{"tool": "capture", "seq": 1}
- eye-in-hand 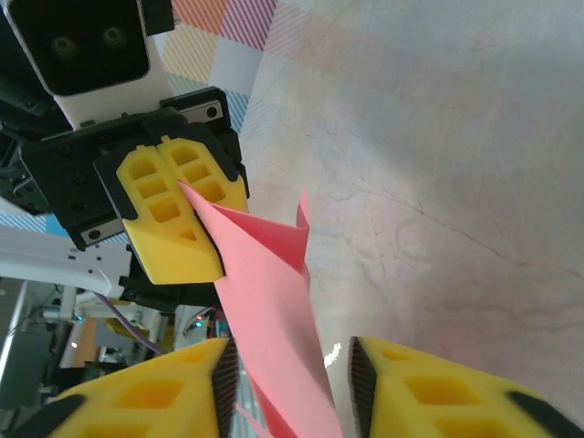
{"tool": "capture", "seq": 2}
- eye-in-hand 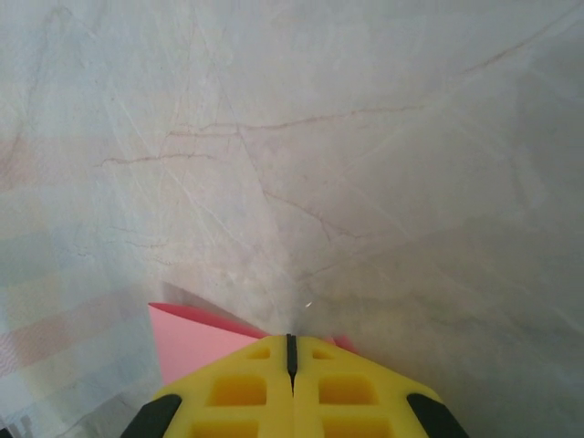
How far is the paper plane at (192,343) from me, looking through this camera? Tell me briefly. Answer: 120 mm or so.
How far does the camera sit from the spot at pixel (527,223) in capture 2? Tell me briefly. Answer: 56 mm, roughly.
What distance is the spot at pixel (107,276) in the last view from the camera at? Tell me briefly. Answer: Estimated at 161 mm.
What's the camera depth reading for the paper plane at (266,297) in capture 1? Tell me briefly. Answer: Roughly 115 mm from the viewpoint.
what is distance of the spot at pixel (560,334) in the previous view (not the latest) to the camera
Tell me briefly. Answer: Looks like 115 mm.
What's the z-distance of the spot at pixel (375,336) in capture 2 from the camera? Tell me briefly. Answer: Depth: 78 mm.
